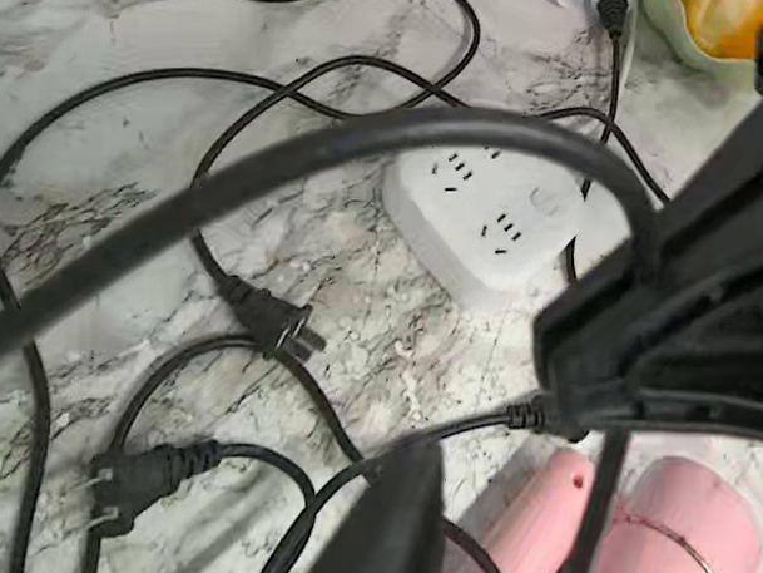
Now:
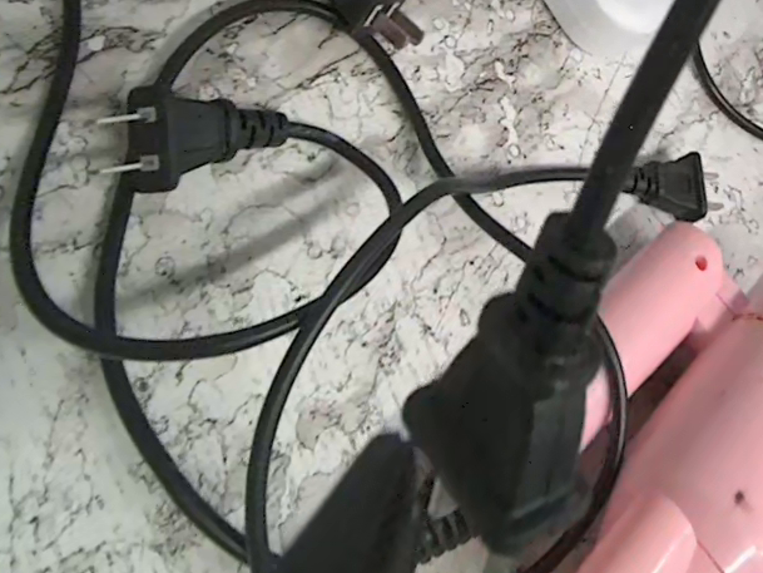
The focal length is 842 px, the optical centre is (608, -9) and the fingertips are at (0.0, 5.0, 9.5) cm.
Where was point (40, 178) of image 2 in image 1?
[28, 544]
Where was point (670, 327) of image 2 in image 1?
[553, 549]
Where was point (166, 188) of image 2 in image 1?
[125, 530]
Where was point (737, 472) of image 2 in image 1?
out of view
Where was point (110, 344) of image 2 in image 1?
out of view
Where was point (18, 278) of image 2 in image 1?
out of view
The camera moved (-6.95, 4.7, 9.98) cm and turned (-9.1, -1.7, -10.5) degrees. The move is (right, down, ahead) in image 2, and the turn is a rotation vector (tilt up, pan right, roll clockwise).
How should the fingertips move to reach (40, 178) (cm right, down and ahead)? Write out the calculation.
Same point in image 1: (28, 544)
Lens distortion: small, but non-square pixels can throw off triangulation
Estimated depth ≈ 22.1 cm
Right of the camera ≈ -15.0 cm
Down from the camera ≈ 4.6 cm
From the fingertips = (right, down, depth) - fingertips = (-15.0, 4.6, 22.1) - (0.0, 5.0, 9.5) = (-15.0, -0.4, 12.6) cm
If I closed now, would that point be between the fingertips? no
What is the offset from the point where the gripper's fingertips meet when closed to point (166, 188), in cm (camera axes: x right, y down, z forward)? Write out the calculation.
Same point in image 1: (125, 530)
Lens distortion: small, but non-square pixels can throw off triangulation
Estimated depth ≈ 22.7 cm
Right of the camera ≈ -12.0 cm
Down from the camera ≈ 5.0 cm
From the fingertips = (right, down, depth) - fingertips = (-12.0, 5.0, 22.7) - (0.0, 5.0, 9.5) = (-12.0, 0.0, 13.2) cm
If I closed now, would that point be between the fingertips? no
